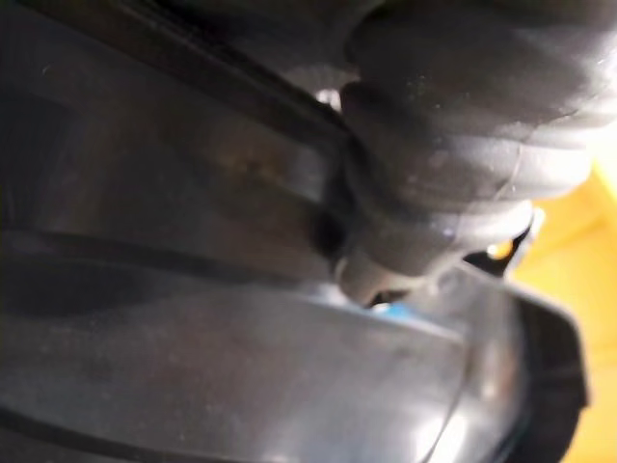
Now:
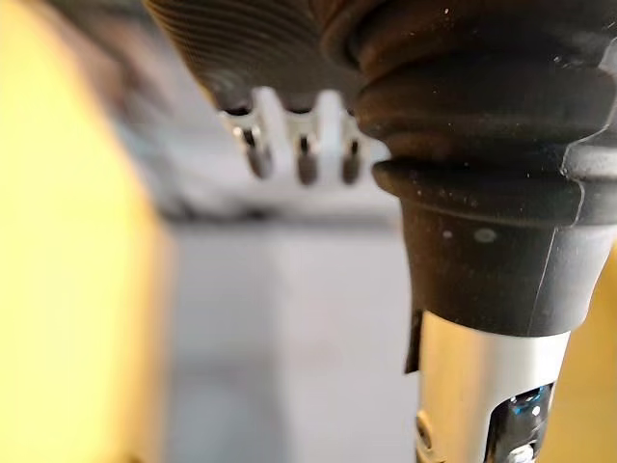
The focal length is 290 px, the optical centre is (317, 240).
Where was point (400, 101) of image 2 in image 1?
on the gripper
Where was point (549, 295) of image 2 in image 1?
moved
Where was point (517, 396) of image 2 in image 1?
moved
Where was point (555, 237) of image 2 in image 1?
moved
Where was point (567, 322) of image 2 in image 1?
moved
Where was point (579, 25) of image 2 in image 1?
on the gripper
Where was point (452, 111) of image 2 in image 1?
on the gripper
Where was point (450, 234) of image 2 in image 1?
on the gripper
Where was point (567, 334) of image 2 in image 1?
moved
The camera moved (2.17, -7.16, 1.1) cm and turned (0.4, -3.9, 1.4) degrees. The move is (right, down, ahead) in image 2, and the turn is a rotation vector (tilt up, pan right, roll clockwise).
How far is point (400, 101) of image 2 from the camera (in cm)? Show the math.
Match in image 1: it moves with the camera, so can't triangulate
Estimated depth: about 5.8 cm
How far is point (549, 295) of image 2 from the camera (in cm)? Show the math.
Match in image 1: it moved, so can't triangulate
Estimated depth: about 6.3 cm
